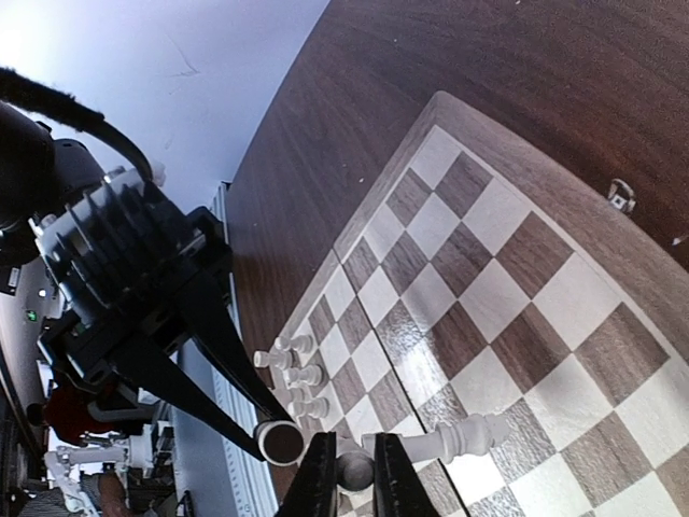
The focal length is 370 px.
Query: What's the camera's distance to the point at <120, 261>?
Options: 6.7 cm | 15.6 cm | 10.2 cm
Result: 6.7 cm
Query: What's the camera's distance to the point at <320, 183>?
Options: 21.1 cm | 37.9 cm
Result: 37.9 cm
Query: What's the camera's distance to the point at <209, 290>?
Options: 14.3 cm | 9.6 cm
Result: 14.3 cm
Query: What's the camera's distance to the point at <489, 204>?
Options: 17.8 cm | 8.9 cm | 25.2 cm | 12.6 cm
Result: 17.8 cm
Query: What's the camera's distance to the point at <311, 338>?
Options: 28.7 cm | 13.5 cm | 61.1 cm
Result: 28.7 cm
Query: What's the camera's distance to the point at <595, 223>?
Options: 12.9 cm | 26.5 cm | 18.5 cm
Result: 12.9 cm
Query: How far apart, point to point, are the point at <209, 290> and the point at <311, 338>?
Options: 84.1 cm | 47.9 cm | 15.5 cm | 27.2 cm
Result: 15.5 cm
